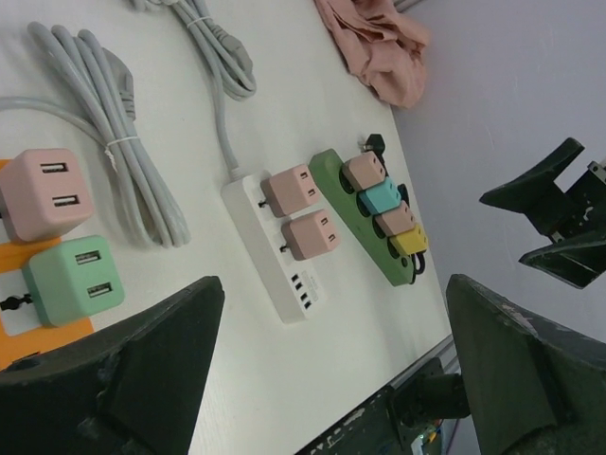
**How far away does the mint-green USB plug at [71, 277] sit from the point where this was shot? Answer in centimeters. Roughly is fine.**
20

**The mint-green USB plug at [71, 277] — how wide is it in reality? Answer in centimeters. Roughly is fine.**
5

